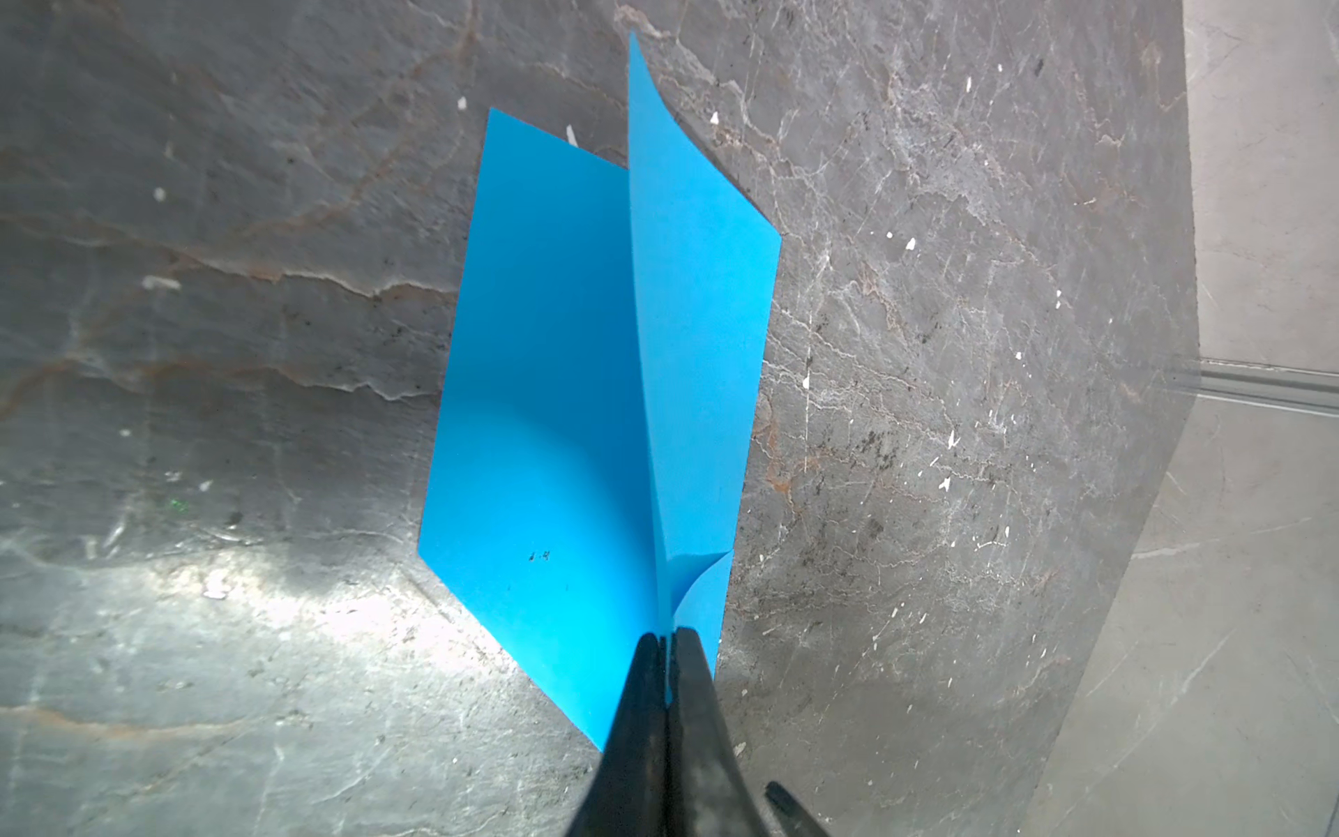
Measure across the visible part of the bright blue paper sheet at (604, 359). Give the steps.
Physical size ≈ 17.2 cm
Endpoints: (552, 698), (649, 75)
Apparent size = √((649 - 552)² + (698 - 75)²) = 631 px
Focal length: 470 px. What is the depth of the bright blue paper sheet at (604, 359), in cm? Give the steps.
Distance from the camera = focal length · physical size / apparent size = 470 · 17.2 / 631 = 12.8 cm
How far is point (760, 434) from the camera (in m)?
0.17
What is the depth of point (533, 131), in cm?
11.2
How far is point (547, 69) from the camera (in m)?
0.11
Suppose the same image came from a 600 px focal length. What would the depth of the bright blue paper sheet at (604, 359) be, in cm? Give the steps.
Distance from the camera = focal length · physical size / apparent size = 600 · 17.2 / 631 = 16.4 cm
